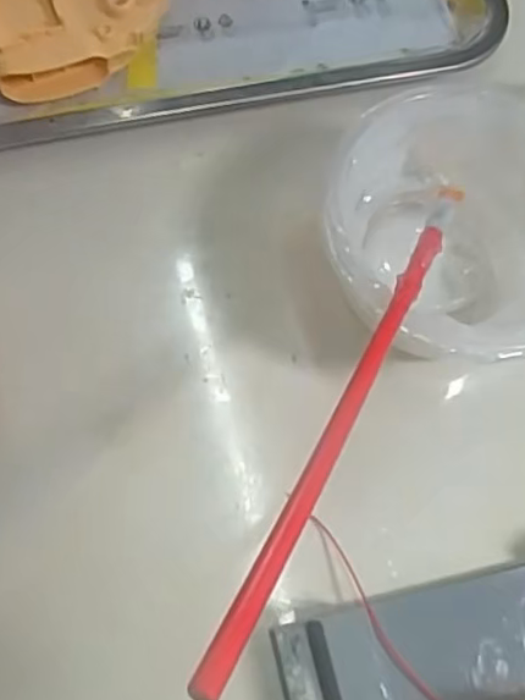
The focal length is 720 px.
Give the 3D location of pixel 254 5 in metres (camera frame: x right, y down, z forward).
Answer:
(-0.005, -0.187, 0.380)

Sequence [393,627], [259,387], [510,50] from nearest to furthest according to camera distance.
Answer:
[393,627] < [259,387] < [510,50]

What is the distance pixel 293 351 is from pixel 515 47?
0.19 m

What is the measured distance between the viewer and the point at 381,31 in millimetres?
381

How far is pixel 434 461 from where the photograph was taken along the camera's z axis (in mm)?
317

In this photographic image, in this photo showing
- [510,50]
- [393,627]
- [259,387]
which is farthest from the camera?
[510,50]

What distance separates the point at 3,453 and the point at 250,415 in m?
0.11

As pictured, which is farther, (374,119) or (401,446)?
(401,446)

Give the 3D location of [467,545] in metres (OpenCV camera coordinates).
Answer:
(0.080, 0.077, 0.304)

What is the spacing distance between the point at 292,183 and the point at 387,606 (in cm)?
18.3

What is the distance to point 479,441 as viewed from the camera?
32.0 centimetres

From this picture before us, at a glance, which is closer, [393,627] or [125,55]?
[393,627]

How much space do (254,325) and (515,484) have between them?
0.415 ft

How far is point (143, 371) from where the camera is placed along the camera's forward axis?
318 millimetres

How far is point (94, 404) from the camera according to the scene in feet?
1.02

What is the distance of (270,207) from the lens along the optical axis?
33.5 cm

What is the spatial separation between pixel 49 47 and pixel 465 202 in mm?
207

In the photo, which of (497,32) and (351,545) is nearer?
(351,545)

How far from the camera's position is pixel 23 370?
314 mm

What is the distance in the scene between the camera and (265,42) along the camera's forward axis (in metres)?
0.38

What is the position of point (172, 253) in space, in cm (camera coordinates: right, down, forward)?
(-4.3, -4.6, 33.5)

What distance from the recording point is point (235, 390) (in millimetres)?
319

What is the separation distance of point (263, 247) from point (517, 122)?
0.12 m
